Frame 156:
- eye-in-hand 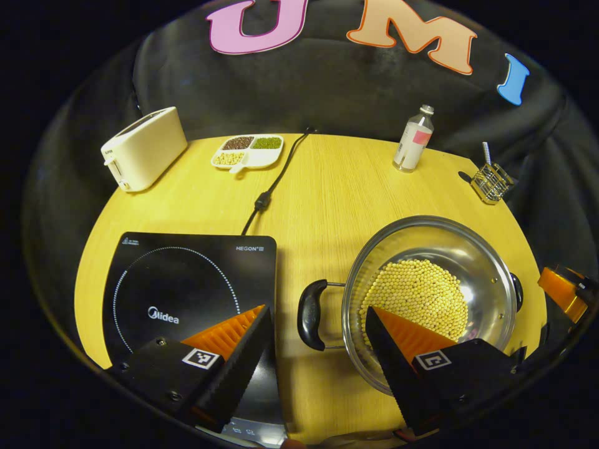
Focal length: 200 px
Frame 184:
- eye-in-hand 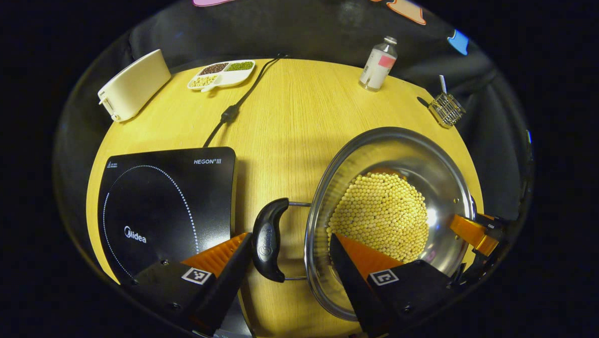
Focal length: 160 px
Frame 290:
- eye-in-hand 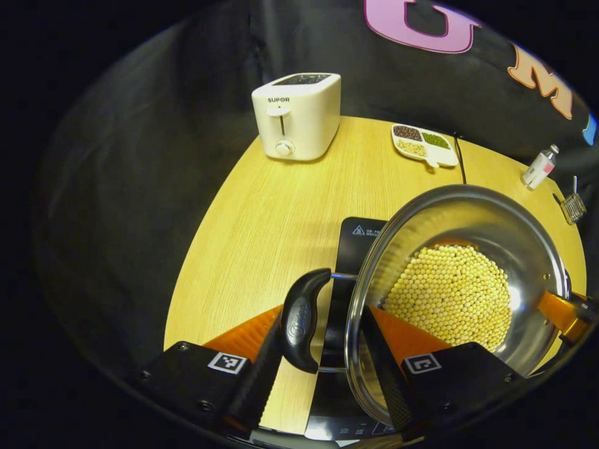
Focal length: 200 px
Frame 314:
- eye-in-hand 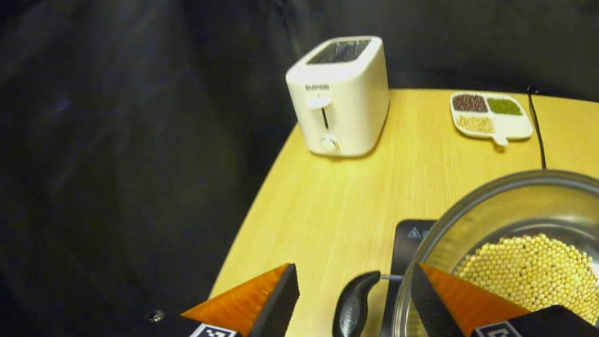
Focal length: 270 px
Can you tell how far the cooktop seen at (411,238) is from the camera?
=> 239 mm.
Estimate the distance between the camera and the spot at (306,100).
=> 367 mm.
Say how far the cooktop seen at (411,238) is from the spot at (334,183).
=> 168 mm.
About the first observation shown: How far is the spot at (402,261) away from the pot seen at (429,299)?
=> 73 mm.
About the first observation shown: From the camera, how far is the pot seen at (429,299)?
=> 205 mm.
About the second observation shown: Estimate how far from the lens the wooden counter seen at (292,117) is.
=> 250 mm.
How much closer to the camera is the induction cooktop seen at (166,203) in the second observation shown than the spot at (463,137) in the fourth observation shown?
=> 256 mm.
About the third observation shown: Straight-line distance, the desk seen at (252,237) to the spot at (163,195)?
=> 181 mm.
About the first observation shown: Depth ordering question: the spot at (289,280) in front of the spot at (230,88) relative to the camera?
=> Yes.
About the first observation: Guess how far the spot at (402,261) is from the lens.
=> 242 mm.
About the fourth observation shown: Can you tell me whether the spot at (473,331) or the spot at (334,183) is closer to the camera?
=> The spot at (473,331).
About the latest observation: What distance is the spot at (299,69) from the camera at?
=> 381 mm.
